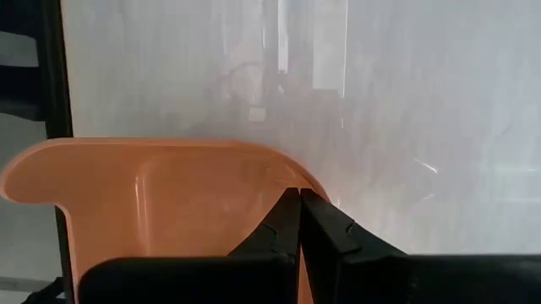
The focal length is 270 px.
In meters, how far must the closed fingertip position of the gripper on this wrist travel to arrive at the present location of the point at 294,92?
0.087

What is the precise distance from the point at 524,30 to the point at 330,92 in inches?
4.42

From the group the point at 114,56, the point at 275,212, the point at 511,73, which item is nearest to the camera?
the point at 275,212

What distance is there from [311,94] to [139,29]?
123 millimetres

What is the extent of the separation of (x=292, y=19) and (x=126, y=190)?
15.4 cm

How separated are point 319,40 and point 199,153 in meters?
0.104

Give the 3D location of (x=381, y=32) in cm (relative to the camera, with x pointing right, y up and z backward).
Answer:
(6.4, 7.2, -16.3)

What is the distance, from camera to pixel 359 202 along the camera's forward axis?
7.09 inches

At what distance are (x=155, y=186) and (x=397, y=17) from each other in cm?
18.8

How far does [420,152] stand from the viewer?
6.71 inches

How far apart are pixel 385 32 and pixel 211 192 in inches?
5.91

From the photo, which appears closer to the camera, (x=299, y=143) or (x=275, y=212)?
(x=275, y=212)

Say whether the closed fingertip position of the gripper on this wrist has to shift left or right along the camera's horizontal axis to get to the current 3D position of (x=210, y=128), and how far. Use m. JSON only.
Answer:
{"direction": "left", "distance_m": 0.053}

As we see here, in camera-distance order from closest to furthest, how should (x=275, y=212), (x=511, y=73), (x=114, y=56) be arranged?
1. (x=275, y=212)
2. (x=511, y=73)
3. (x=114, y=56)

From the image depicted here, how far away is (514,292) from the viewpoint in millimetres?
36

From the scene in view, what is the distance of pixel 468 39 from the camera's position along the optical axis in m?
0.158

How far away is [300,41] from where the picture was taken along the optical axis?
6.68 inches

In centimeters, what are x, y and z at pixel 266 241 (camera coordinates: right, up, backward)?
(-0.2, -2.1, -6.4)

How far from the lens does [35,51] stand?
0.193m

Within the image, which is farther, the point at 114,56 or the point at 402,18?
the point at 114,56

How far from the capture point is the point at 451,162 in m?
0.169

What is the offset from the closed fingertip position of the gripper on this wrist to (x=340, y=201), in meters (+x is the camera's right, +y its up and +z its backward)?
(0.033, -0.014, -0.072)

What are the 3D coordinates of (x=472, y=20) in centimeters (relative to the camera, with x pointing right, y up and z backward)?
(11.4, 7.6, -15.6)

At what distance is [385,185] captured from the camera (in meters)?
0.176

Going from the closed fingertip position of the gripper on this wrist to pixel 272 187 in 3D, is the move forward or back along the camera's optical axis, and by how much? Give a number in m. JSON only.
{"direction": "forward", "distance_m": 0.074}

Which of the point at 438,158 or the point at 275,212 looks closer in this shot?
the point at 275,212

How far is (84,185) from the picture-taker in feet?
0.482
